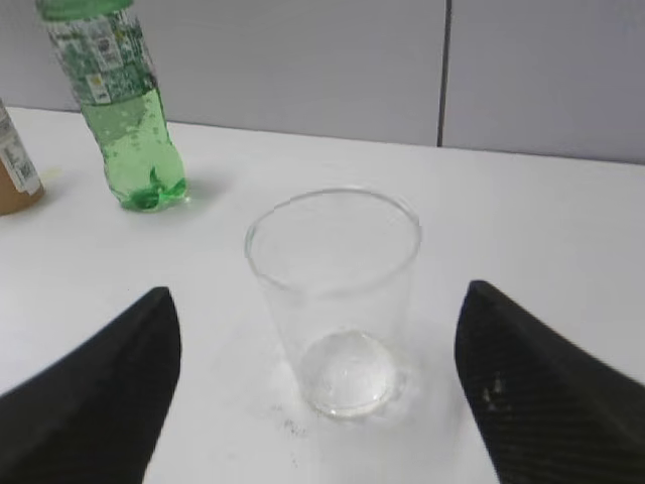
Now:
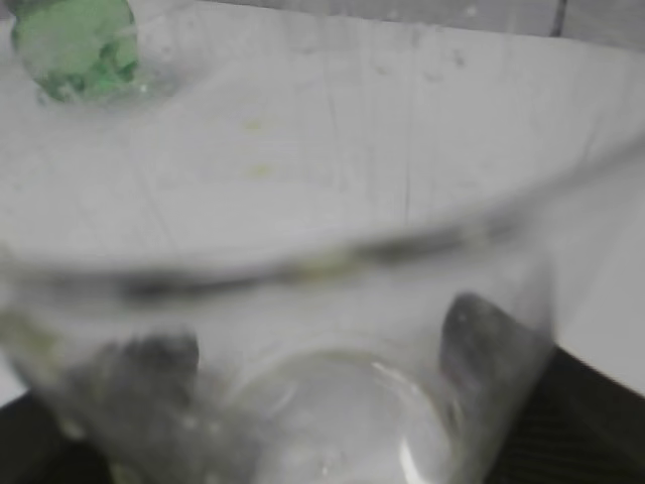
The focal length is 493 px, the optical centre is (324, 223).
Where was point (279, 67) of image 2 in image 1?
[272, 177]
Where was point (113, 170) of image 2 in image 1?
[194, 253]
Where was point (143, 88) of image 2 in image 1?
[187, 199]
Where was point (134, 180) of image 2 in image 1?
[209, 258]
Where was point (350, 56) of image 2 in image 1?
[314, 167]
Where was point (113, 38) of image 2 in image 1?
[172, 172]
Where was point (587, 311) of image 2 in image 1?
[438, 298]
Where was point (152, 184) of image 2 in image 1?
[220, 259]
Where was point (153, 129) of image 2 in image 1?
[208, 226]
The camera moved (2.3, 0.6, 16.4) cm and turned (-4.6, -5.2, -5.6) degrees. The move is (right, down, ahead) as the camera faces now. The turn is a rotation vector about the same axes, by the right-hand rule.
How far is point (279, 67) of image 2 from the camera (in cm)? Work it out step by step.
Match in image 1: (272, 177)
Lens distortion: small
Without the rotation = (272, 177) rotated by (4.6, 5.2, 5.6) degrees = (323, 134)
Shift in y = 134 - 67 = 67 px
Pixels from centre = 134 - 223 = -89 px
Depth = (focal length · move down - pixels from centre · move ahead) / shift = (493 · 0.6 - (-89) · 16.4) / 67 = (295.8 - (-1459.6)) / 67 = 1755.4 / 67 = 26.2 cm
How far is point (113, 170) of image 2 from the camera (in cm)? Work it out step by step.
Match in image 1: (194, 253)
Lens distortion: small
Without the rotation = (194, 253) rotated by (4.6, 5.2, 5.6) degrees = (241, 203)
Shift in x = 241 - 113 = 128 px
Pixels from centre = 241 - 324 = -83 px
Depth = (focal length · move right - pixels from centre · move ahead) / shift = (493 · 2.3 - (-83) · 16.4) / 128 = (1133.9 - (-1361.2)) / 128 = 2495.1 / 128 = 19.5 cm
